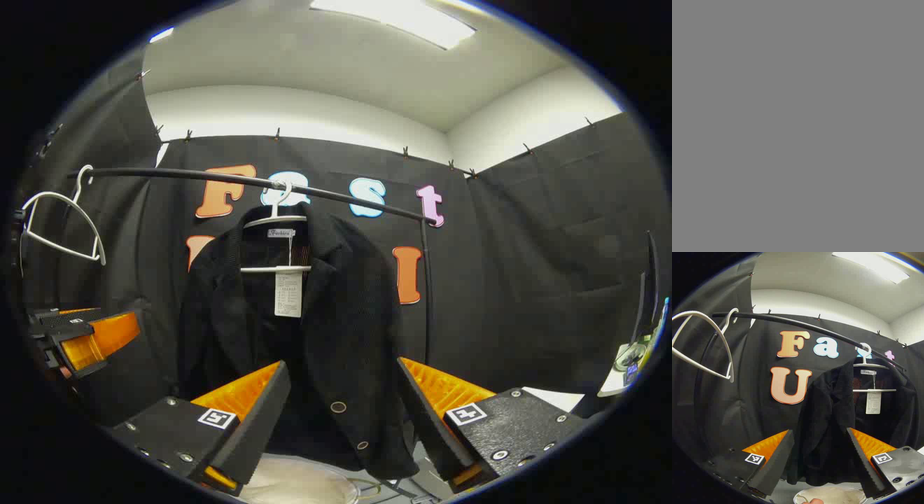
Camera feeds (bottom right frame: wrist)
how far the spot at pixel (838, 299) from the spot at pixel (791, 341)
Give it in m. It comes to 1.773 m.
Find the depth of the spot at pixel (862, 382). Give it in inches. The spot at pixel (862, 382) sits about 13.0 in away.
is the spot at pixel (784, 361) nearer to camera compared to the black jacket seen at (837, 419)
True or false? false
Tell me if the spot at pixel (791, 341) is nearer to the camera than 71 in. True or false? true
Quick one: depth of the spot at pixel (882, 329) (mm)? Its depth is about 1616 mm.
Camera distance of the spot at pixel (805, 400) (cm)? It's about 37.8 cm away.
